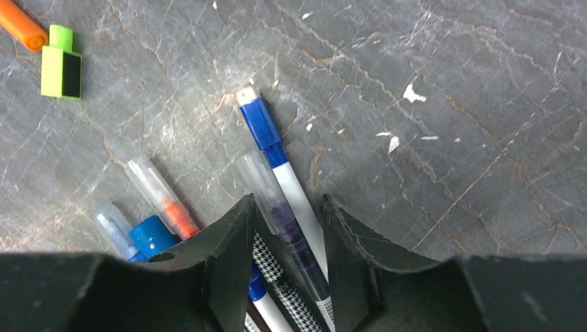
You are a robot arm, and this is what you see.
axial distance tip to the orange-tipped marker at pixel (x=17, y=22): 7 cm
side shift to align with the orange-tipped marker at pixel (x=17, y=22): 14 cm to the left
